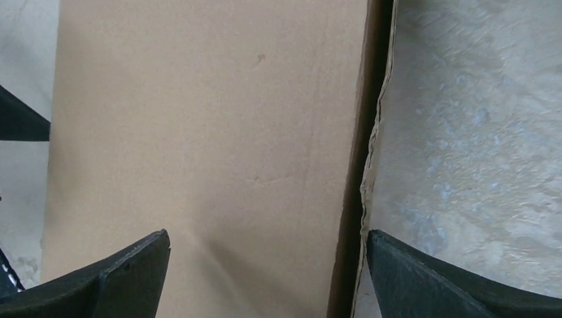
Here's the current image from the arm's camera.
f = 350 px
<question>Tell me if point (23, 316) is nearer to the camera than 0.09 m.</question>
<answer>yes</answer>
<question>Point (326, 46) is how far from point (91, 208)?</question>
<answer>151 mm</answer>
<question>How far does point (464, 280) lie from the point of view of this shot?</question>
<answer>87 mm</answer>
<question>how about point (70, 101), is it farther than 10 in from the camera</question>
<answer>no</answer>
